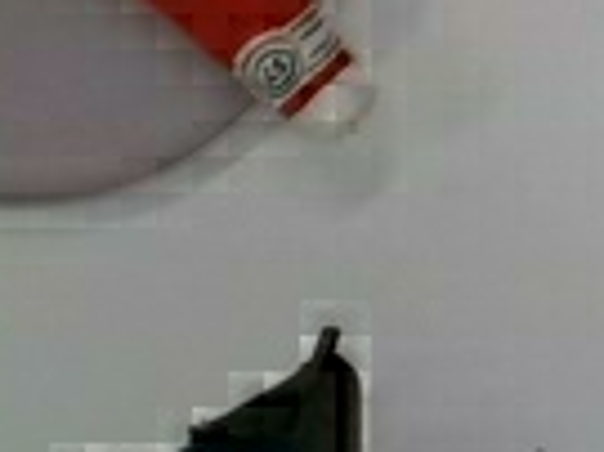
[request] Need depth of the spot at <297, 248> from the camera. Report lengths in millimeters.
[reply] 525 millimetres
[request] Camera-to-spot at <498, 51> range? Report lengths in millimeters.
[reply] 523 millimetres
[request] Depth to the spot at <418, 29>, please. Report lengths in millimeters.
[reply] 526 millimetres
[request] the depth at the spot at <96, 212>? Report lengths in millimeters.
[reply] 528 millimetres
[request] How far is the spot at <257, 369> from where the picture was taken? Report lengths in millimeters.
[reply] 527 millimetres
